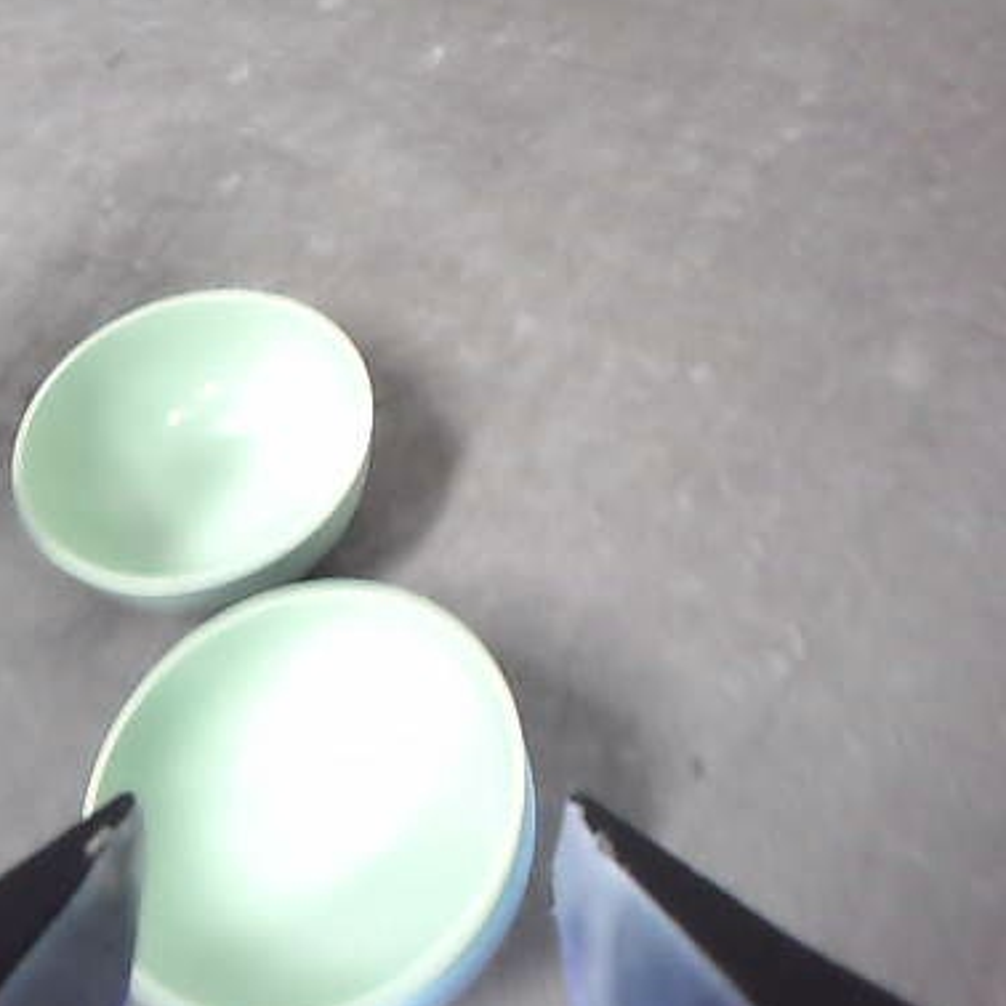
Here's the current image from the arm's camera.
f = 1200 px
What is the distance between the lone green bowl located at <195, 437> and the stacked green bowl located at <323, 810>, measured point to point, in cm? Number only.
18.1

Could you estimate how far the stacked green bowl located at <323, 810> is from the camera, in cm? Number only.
39.1

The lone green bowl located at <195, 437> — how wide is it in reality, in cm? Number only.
13.9

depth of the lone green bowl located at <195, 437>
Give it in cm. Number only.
49.7

